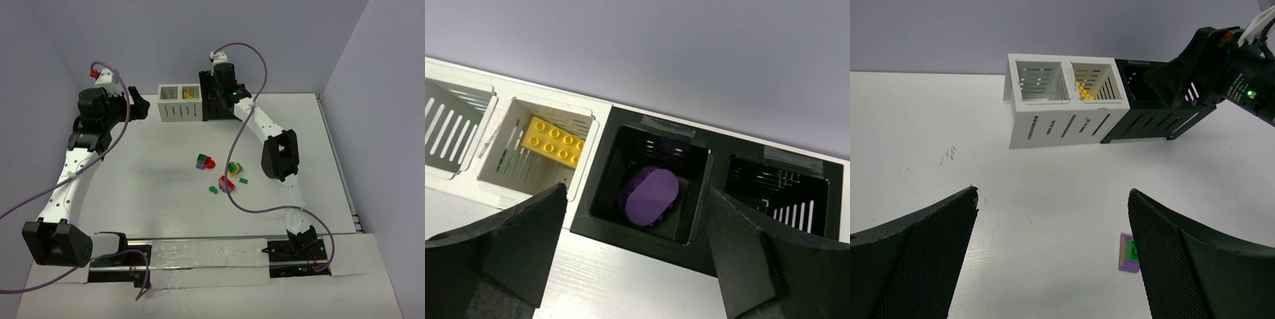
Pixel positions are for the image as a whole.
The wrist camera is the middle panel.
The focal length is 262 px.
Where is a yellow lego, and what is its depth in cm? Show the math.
Location: (554, 139)
Edge pixels: (547, 156), (560, 128)
Span in pixels = sqrt((560 - 547)**2 + (156 - 128)**2) = 31 px
Actual span ~ 3.2 cm
Depth = focal length * actual span / span in pixels = 262 * 3.2 / 31 = 27.0 cm
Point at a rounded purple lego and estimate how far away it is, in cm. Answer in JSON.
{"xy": [650, 195], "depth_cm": 26.8}
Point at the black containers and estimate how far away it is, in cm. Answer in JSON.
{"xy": [643, 233], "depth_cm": 18.9}
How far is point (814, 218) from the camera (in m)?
0.20
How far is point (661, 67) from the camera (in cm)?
27.3
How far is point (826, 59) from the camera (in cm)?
20.5
